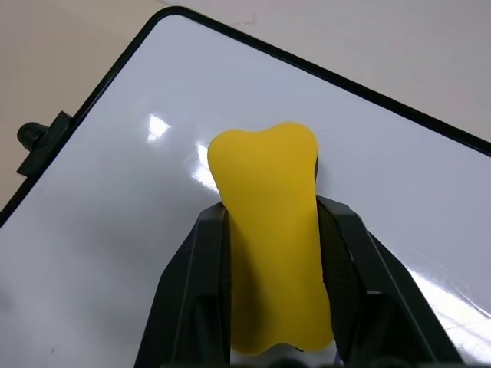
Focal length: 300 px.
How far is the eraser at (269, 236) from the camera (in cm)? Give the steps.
Actual size: about 6.7 cm
Edge pixels: (261, 131), (278, 343)
Size in the image = sqrt((278 - 261)^2 + (343 - 131)^2) = 213 px
Depth = focal length * actual size / size in the image = 300 * 6.7 / 213 = 9.4 cm
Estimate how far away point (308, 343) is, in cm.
8.6
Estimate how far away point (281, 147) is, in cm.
10.1
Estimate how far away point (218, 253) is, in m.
0.07
